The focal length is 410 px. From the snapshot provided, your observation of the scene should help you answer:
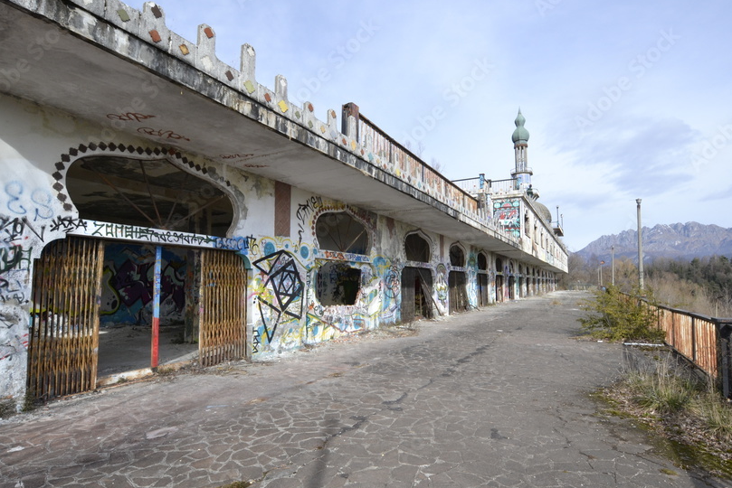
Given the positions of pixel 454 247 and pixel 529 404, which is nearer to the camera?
pixel 529 404

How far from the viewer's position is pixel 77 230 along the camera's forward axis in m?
5.52

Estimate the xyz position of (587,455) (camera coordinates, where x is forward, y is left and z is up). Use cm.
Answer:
(365, -206, -196)

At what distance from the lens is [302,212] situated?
9.39m

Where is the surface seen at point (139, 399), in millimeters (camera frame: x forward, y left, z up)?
(5473, 3016, -2092)

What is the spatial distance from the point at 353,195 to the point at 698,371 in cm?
767

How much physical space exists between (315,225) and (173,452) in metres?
6.49

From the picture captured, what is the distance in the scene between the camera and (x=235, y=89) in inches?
212

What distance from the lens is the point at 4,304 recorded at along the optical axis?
484cm

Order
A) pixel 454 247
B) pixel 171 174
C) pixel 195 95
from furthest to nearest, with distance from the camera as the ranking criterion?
1. pixel 454 247
2. pixel 171 174
3. pixel 195 95

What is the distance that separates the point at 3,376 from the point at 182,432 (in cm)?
234

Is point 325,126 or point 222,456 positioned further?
point 325,126

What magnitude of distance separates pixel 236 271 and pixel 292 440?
14.7 ft

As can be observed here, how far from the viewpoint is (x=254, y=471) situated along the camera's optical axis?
3.44m

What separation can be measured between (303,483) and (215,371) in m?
4.32

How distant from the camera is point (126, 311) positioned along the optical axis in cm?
1368

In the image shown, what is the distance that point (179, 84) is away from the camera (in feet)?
15.4

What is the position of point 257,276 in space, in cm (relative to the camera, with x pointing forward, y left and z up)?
(814, 215, -67)

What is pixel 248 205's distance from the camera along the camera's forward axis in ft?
26.3

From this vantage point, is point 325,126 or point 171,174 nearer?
point 325,126

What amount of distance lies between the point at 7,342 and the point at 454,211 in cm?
1107

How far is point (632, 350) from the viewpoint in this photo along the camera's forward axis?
28.8 ft

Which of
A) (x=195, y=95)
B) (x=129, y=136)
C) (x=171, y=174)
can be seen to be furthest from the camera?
(x=171, y=174)
